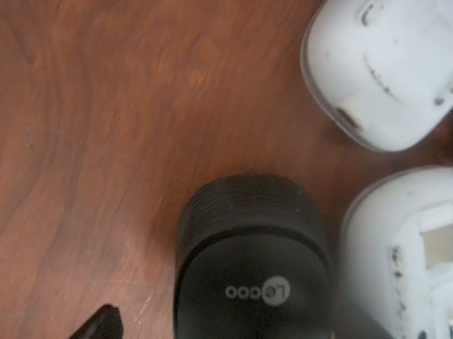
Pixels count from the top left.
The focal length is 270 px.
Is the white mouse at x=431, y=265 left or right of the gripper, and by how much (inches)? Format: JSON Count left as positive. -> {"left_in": -2.7}
